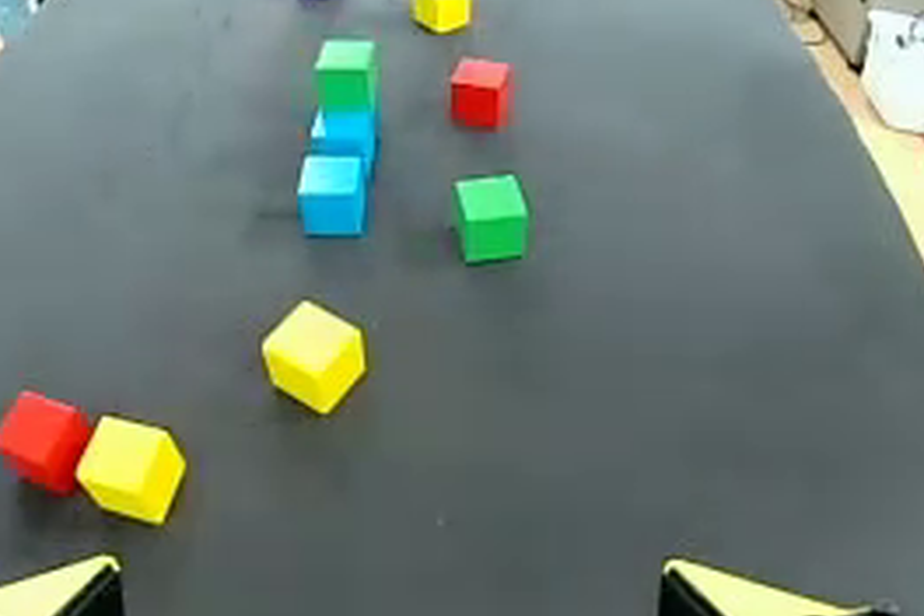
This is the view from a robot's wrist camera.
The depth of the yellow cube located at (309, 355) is 30.5 cm.
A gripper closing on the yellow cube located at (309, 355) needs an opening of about 3.9 cm.
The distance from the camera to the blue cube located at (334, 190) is 37.0 cm.
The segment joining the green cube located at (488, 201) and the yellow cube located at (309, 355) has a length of 12.1 cm.
